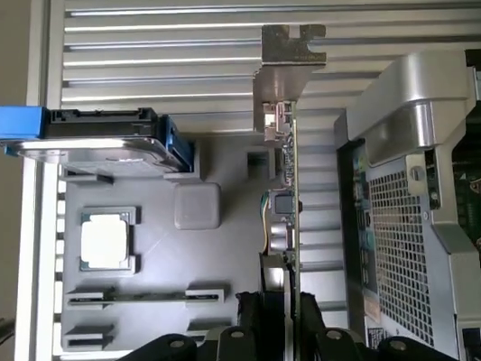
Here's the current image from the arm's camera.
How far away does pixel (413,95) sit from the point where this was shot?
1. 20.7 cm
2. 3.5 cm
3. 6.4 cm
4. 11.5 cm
1
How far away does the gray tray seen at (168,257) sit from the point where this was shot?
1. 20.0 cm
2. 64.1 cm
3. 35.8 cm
3
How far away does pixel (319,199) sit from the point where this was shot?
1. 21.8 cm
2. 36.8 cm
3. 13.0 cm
2
